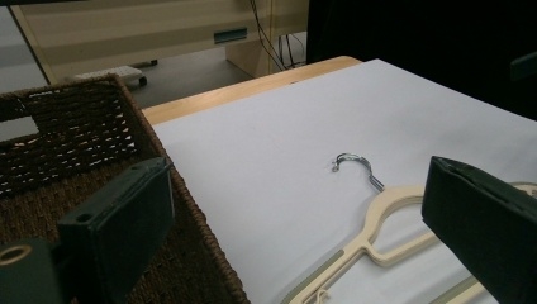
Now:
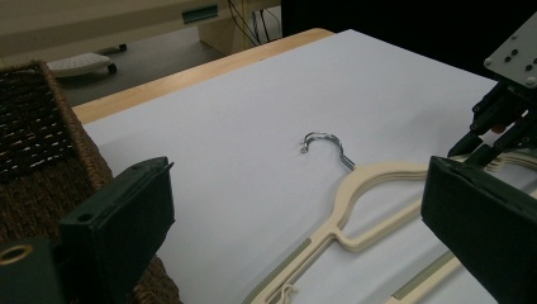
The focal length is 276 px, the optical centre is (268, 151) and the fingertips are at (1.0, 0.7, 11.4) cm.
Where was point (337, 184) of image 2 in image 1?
[367, 203]
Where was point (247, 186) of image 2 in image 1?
[283, 198]
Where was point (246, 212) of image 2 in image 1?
[282, 221]
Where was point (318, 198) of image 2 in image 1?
[349, 214]
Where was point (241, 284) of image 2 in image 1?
[278, 286]
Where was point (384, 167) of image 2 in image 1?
[412, 191]
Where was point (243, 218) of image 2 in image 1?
[280, 227]
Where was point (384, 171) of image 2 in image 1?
[412, 194]
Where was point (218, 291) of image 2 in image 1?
[258, 290]
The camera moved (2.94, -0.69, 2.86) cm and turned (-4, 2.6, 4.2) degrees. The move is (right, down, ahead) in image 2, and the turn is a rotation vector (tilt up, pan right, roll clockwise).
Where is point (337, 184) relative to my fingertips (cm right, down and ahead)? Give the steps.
Match in image 1: (367, 203)
Lens distortion: small
Corrected for the turn = (367, 203) rotated by (4, -2.6, -4.2) degrees = (355, 176)
Shift in x = 355 - 337 = 18 px
Pixels from centre = 355 - 268 = 87 px
Depth = (focal length * move right - pixels from centre * move ahead) / shift = (276 * 2.94 - 87 * 2.86) / 18 = (811.44 - 248.82) / 18 = 562.62 / 18 = 31.3 cm
Right of the camera = (x - centre x) * depth / focal length = (337 - 268) * 31.3 / 276 = 7.8 cm
Down from the camera = (y - centre y) * depth / focal length = (184 - 151) * 31.3 / 276 = 3.7 cm
Offset = (right, down, depth) - fingertips = (7.8, 3.7, 31.3) - (1.0, 0.7, 11.4) = (6.8, 3.0, 19.9) cm
Would the fingertips close on that exact spot? no
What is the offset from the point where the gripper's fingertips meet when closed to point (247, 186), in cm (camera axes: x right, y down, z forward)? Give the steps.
Match in image 1: (283, 198)
Lens distortion: small
Corrected for the turn = (283, 198) rotated by (4, -2.6, -4.2) degrees = (273, 178)
Shift in x = 273 - 247 = 26 px
Pixels from centre = 273 - 268 = 5 px
Depth = (focal length * move right - pixels from centre * move ahead) / shift = (276 * 2.94 - 5 * 2.86) / 26 = (811.44 - 14.3) / 26 = 797.14 / 26 = 30.7 cm
Right of the camera = (x - centre x) * depth / focal length = (247 - 268) * 30.7 / 276 = -2.3 cm
Down from the camera = (y - centre y) * depth / focal length = (186 - 151) * 30.7 / 276 = 3.9 cm
Offset = (right, down, depth) - fingertips = (-2.3, 3.9, 30.7) - (1.0, 0.7, 11.4) = (-3.3, 3.2, 19.3) cm
Would the fingertips close on that exact spot? no
